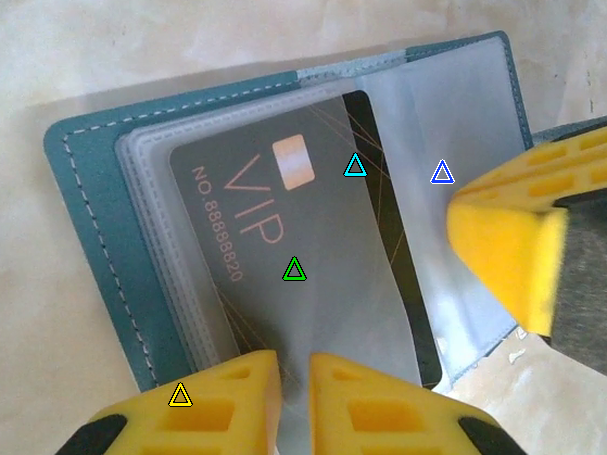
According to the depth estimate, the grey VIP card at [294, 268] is 9.8 centimeters from the camera.
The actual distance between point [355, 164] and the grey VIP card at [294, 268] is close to 3.2 centimeters.
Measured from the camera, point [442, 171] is 13.6 centimeters away.
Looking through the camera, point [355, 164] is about 11.0 centimeters away.
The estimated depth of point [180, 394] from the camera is 7.1 centimeters.
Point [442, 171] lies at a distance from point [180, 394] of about 10.2 centimeters.
